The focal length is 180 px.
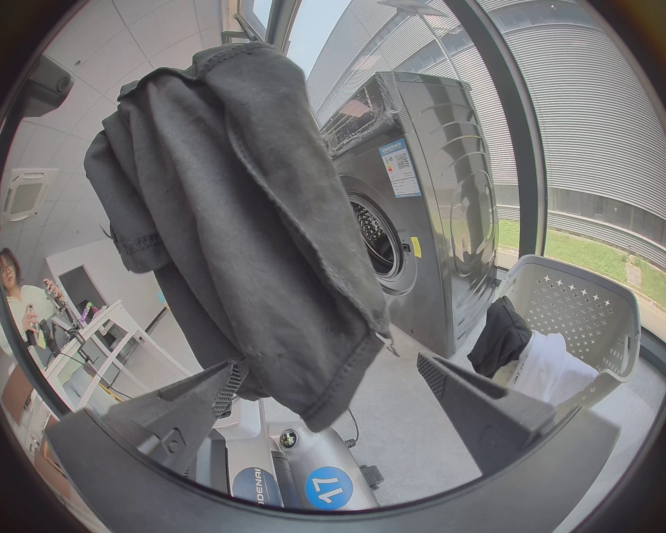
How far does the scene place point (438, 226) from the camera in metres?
0.341

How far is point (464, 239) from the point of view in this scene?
400mm

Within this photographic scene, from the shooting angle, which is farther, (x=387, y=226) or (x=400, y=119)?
(x=387, y=226)

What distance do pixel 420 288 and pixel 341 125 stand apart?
474 mm

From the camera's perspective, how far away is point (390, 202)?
1.308ft

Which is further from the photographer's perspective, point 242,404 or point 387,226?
point 387,226

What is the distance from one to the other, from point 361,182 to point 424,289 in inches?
13.29

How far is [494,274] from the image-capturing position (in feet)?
1.910

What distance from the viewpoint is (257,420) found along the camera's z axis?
10.01 inches

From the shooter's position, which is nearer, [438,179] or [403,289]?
[438,179]

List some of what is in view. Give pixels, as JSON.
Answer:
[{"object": "black cloth", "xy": [500, 337]}, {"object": "white table", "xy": [104, 333]}]

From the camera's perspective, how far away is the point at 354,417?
1.734 ft

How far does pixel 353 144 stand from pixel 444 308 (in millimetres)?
473

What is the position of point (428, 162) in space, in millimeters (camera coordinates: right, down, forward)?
(181, -199, 290)

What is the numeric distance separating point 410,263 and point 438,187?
0.718 ft

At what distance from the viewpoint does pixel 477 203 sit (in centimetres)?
39.6

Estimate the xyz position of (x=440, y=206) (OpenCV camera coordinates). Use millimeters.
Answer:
(221, -124, 330)

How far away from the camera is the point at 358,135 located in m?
0.324
